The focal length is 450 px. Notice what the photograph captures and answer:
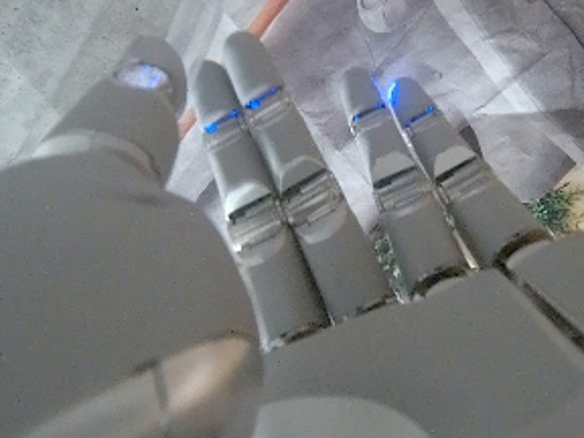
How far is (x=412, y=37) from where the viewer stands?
2.275ft

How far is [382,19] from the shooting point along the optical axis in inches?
28.80

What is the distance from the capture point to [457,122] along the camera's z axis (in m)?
0.668

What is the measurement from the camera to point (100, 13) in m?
0.901

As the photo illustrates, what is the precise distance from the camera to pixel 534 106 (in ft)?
1.971

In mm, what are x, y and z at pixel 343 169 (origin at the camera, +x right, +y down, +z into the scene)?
(92, -78, 758)

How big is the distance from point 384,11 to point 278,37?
0.218 metres

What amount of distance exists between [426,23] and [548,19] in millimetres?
180

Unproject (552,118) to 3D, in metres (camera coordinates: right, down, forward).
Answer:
(0.364, -0.128, 0.579)

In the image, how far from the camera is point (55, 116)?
3.309 feet

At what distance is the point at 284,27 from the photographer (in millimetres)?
853

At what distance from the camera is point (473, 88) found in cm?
64.5

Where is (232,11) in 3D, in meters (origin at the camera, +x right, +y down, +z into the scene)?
(-0.115, -0.390, 0.933)

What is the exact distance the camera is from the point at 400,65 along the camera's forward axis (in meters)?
0.703

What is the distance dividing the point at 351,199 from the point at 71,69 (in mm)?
611
